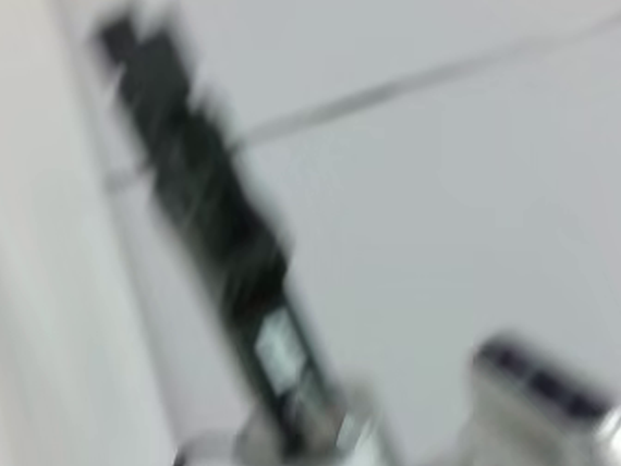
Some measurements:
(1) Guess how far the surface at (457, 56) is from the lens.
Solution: Approximately 67.3 cm
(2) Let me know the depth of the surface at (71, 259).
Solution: Approximately 62.1 cm
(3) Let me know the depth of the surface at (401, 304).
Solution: Approximately 68.6 cm
